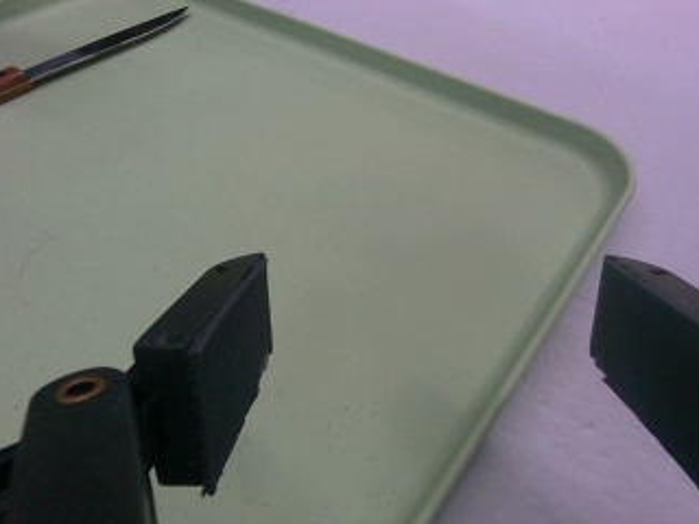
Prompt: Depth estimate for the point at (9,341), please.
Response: 0.169 meters

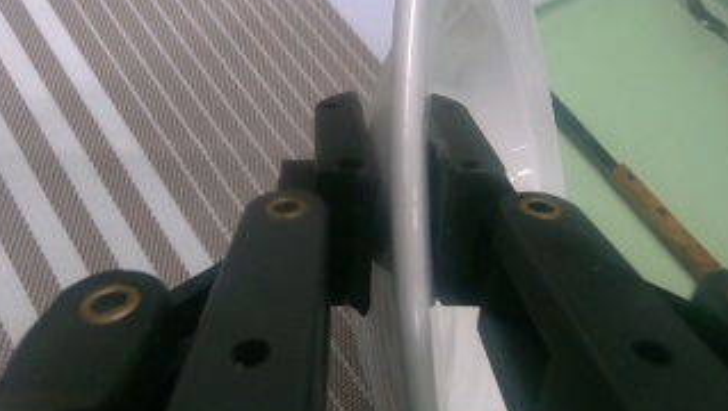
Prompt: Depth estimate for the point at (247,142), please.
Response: 0.252 meters

